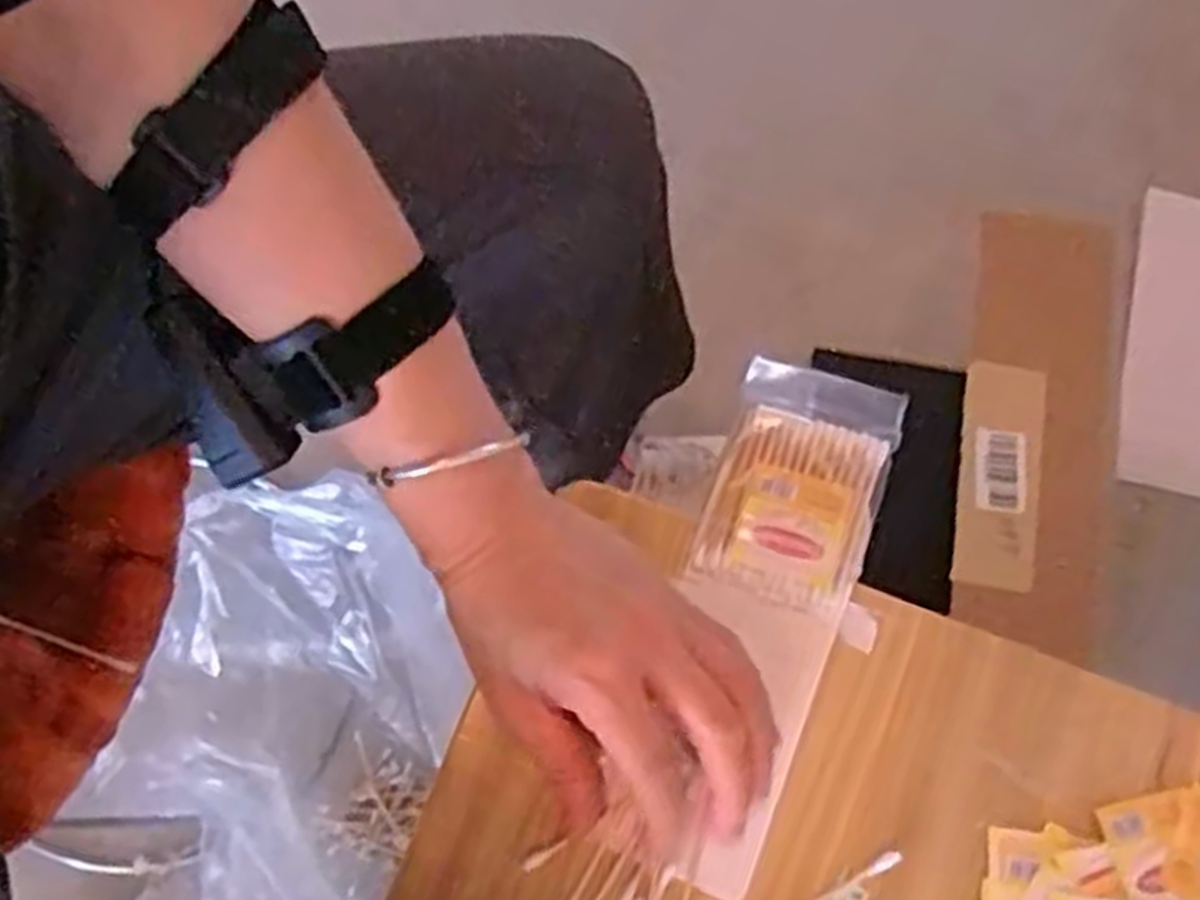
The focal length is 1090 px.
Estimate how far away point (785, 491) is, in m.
0.445
